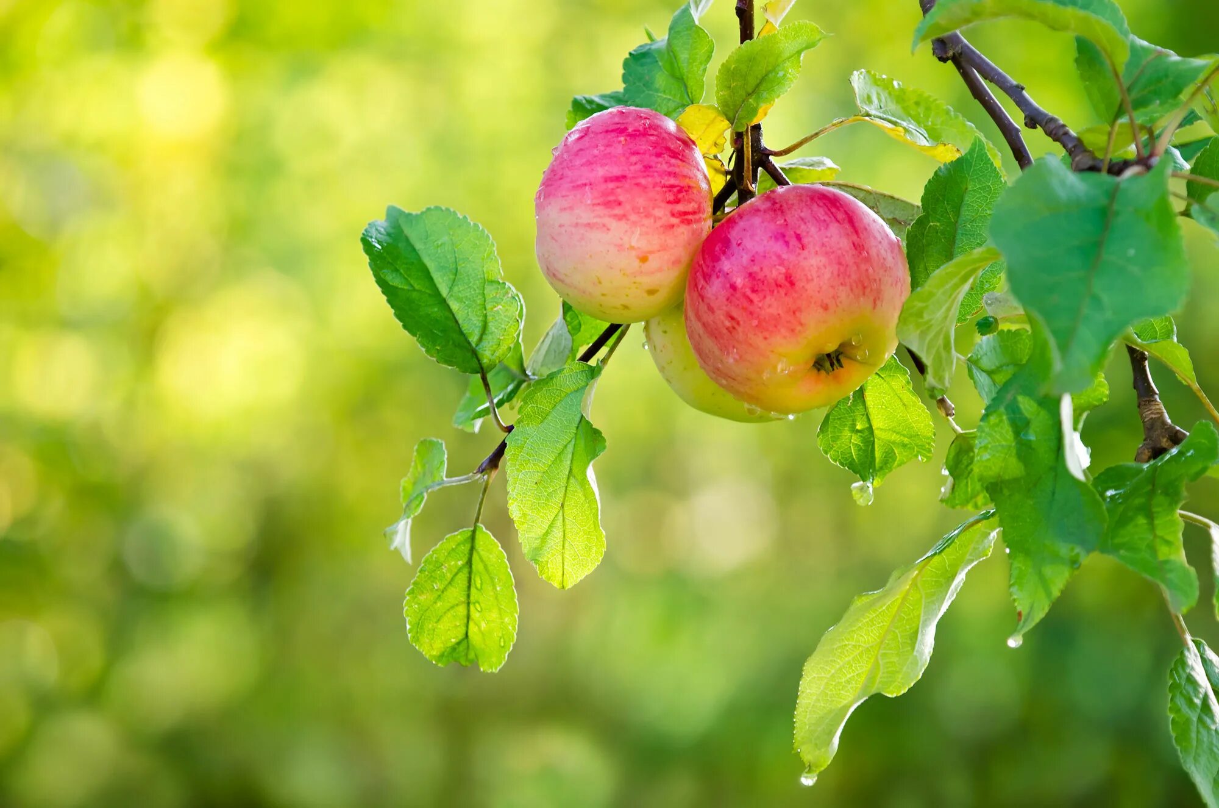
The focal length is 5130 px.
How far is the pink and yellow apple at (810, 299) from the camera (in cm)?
152.2
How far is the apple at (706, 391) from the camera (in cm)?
157.1
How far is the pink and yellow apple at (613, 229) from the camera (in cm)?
153.5
